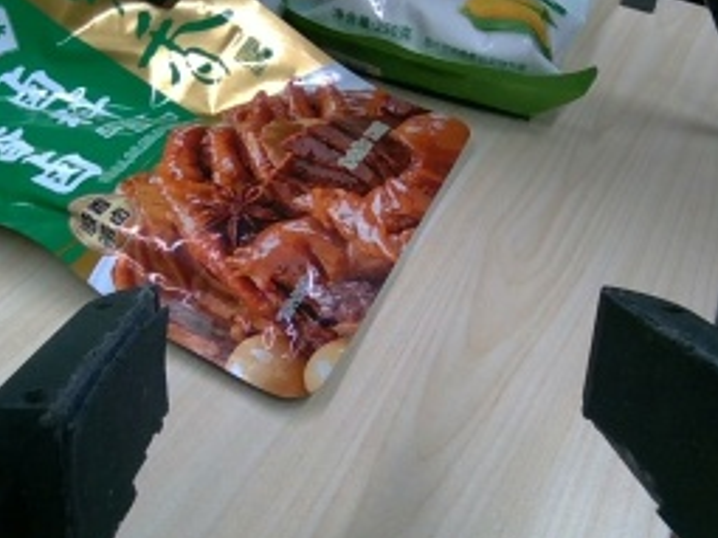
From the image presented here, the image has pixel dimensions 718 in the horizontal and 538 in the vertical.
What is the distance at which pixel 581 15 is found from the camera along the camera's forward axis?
314 millimetres

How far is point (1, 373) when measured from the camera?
0.578ft

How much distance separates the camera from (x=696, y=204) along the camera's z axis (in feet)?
0.89

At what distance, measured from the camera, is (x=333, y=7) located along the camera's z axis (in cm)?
27.9

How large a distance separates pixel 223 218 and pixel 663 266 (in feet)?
0.55

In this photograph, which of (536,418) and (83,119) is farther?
(83,119)

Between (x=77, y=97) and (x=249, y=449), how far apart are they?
16.7cm

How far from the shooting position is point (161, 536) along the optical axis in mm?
152

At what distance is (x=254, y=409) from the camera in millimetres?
179

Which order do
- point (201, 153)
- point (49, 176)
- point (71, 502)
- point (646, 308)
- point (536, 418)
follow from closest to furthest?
point (71, 502) < point (646, 308) < point (536, 418) < point (49, 176) < point (201, 153)

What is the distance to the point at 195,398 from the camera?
17.9 cm

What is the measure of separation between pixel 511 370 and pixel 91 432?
0.509ft

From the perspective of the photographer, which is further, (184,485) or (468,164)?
(468,164)

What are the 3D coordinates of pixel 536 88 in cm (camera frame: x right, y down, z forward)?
(7.7, -7.8, 27.3)

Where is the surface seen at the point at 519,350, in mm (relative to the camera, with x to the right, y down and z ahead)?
(53, 27, 206)

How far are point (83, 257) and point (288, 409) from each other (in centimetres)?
8.4

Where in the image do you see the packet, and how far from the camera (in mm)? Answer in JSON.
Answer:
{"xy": [150, 159], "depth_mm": 224}

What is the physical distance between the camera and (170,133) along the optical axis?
237mm
